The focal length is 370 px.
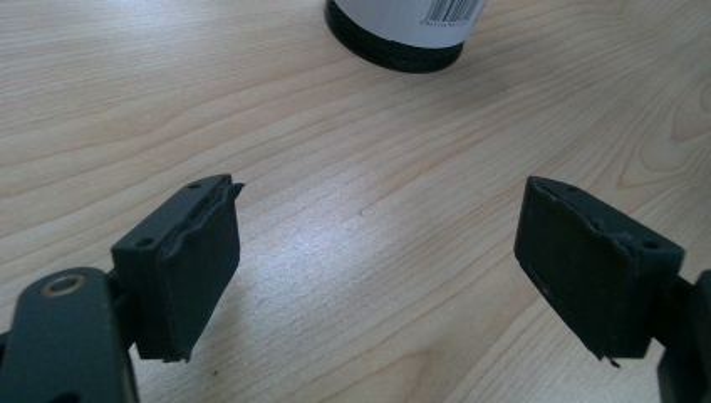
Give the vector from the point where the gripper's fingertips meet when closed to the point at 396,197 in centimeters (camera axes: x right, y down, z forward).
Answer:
(0.7, -0.4, 3.9)

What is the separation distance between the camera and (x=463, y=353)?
124mm

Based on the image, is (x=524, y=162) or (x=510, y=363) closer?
(x=510, y=363)

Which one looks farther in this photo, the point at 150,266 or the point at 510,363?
the point at 510,363

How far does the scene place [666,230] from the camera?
0.576 feet

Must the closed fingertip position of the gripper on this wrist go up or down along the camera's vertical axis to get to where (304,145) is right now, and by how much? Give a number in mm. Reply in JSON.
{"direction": "up", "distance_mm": 26}

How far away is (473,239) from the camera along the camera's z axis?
0.488 ft

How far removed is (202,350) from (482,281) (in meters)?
0.10

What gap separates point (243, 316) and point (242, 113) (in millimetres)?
85

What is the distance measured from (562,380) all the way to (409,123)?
0.12 metres

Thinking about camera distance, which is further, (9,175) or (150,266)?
(9,175)

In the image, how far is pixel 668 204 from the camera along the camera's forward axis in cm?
18.6

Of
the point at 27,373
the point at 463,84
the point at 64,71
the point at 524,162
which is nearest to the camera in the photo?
the point at 27,373

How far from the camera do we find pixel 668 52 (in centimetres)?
27.5

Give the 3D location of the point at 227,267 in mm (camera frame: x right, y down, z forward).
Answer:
(-32, 17, 92)

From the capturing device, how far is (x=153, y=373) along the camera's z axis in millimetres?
102

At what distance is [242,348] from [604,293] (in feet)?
0.32

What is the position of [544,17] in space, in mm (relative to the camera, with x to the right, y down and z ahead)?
(136, -133, 260)

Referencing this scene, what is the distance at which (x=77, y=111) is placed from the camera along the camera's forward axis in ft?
0.45

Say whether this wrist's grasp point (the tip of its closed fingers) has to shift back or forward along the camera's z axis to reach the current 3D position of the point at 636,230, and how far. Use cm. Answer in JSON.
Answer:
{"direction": "back", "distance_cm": 4.1}

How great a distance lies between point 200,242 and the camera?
0.08 meters

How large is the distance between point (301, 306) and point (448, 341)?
0.05 meters

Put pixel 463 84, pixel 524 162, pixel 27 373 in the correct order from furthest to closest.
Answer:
1. pixel 463 84
2. pixel 524 162
3. pixel 27 373

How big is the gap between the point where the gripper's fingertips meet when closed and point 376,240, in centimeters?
3.0

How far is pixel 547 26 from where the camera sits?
25.4 centimetres

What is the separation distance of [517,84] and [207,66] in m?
0.17

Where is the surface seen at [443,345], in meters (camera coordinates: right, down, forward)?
(0.030, 0.049, 0.124)
